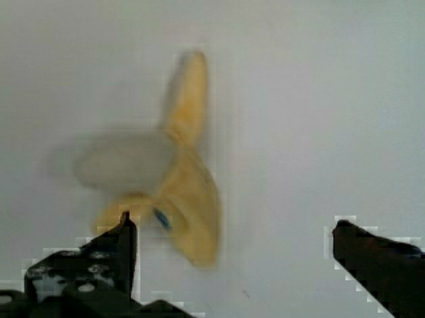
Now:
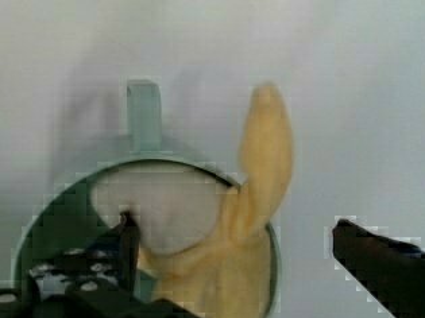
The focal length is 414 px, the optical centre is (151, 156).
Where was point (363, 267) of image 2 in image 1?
on the gripper
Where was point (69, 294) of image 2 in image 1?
on the gripper
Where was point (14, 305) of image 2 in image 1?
on the gripper
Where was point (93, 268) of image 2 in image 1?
on the gripper
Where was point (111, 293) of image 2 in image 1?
on the gripper
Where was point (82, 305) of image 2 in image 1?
on the gripper
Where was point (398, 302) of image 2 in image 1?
on the gripper
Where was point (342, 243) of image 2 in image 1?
on the gripper
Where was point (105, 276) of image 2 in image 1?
on the gripper
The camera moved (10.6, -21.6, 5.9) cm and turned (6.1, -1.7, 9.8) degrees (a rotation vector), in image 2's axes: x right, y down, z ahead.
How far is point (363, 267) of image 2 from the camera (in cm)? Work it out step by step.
In image 1: it moves with the camera, so can't triangulate
Depth ≈ 14.6 cm
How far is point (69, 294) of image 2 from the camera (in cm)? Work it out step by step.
In image 1: it moves with the camera, so can't triangulate
Depth ≈ 10.1 cm
